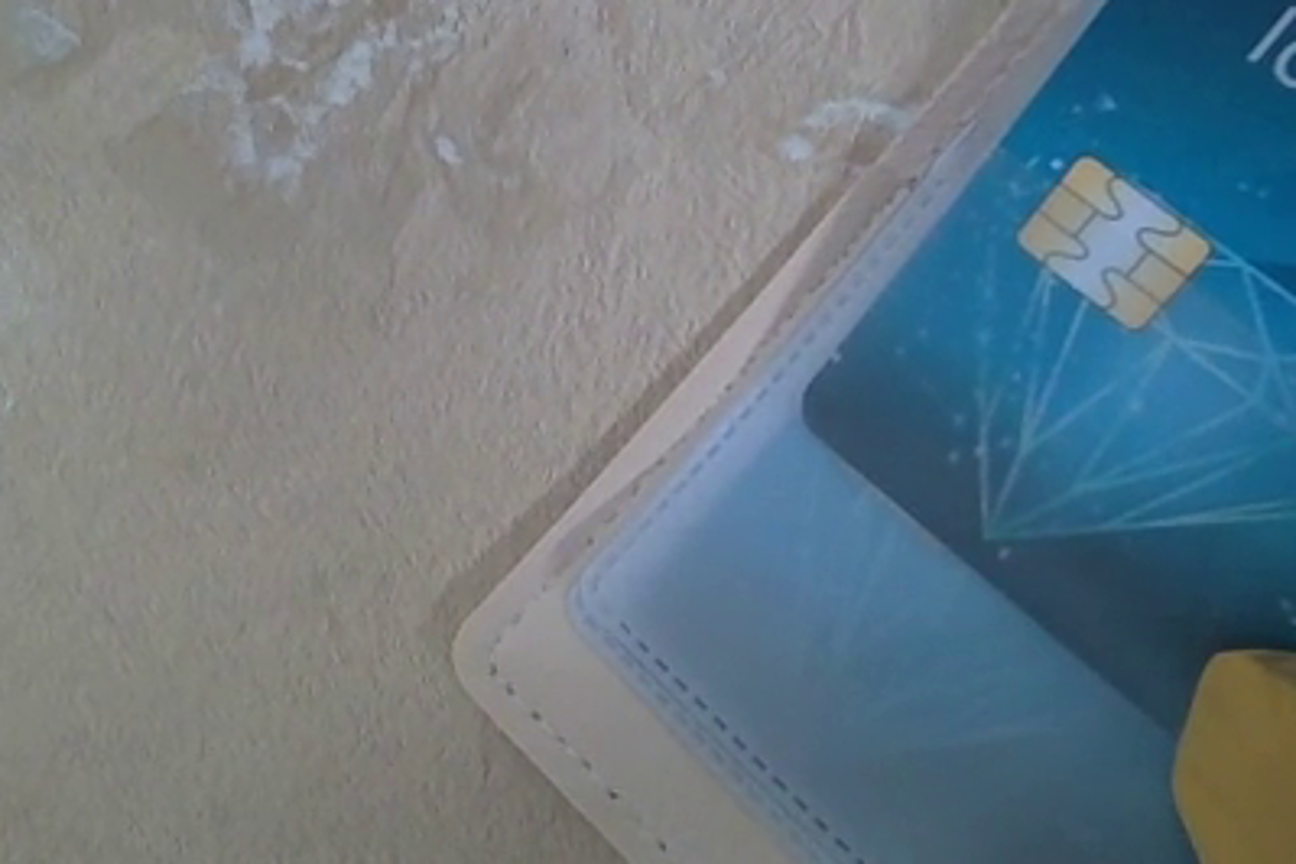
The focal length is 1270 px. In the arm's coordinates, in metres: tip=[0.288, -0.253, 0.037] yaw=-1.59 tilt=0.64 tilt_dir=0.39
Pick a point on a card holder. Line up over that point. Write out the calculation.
Card holder: at (872, 761)
Going straight down, the gripper lands at: (615, 669)
Gap right in the picture ≈ 0.022 m
Gap up in the picture ≈ -0.007 m
Picture right, in the arm's axes = (cos(yaw), sin(yaw)) = (cos(-1.59), sin(-1.59)) = (-0.019, -1.000)
Picture up, in the arm's axes = (-sin(yaw), cos(yaw)) = (1.000, -0.019)
Move = gap right × picture right + gap up × picture up = 0.022 × (-0.019, -1.000) + (-0.007) × (1.000, -0.019) = (-0.007, -0.022) m
New position = tip + move = (0.288, -0.253) + (-0.007, -0.022) = (0.281, -0.275) m
Length of the move = √((-0.007)² + (-0.022)²) = 0.023 m
Lined up before the move (within 0.02 m)? 0.023 ≥ 0.02, so no
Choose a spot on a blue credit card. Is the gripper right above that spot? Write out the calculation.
Blue credit card: at (1196, 371)
Going straight down, the gripper lands at: (615, 669)
Gap right in the picture ≈ 0.048 m
Gap up in the picture ≈ 0.026 m
Picture right, in the arm's axes = (cos(yaw), sin(yaw)) = (cos(-1.59), sin(-1.59)) = (-0.019, -1.000)
Picture up, in the arm's axes = (-sin(yaw), cos(yaw)) = (1.000, -0.019)
Move = gap right × picture right + gap up × picture up = 0.048 × (-0.019, -1.000) + 0.026 × (1.000, -0.019) = (0.025, -0.048) m
New position = tip + move = (0.288, -0.253) + (0.025, -0.048) = (0.313, -0.301) m
Length of the move = √(0.025² + (-0.048)²) = 0.054 m
Lined up (within 0.02 m)? 0.054 ≥ 0.02, so no
